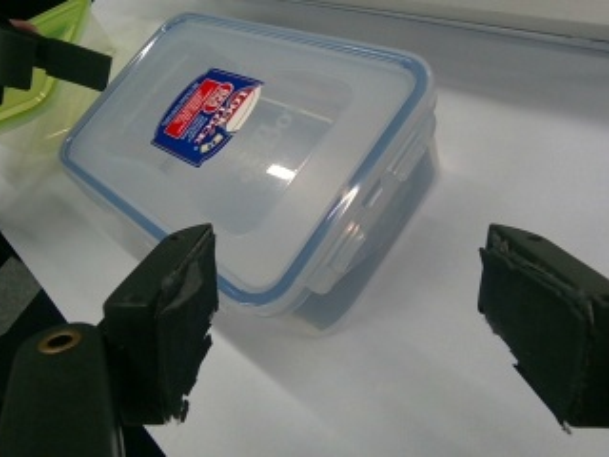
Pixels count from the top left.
Q1. How far does the camera sit from point [117, 103] (meters)? Round it. Number only.
A1. 0.24

Q2. How far does the camera sit from point [419, 307] (meters)? Round it. Number only.
A2. 0.19

Q3. How far does the camera sit from point [39, 408] (meters)? Round it. Number only.
A3. 0.05

Q4. How far does the camera sit from point [118, 210] (meters)? Round it. Number only.
A4. 0.20

Q5. How far does the camera sit from point [330, 147] (meters)? Round it. Number only.
A5. 0.16

Q6. How far does the camera sit from point [44, 313] (meters)? Round it. Number only.
A6. 0.35

Q7. I'd like to know the distance between point [39, 408] and point [44, 313]. In meters, please. Round it. Number only.
A7. 0.35

Q8. Can you tell how far point [233, 290] is from the camera (meters)? Round it. Number only.
A8. 0.15

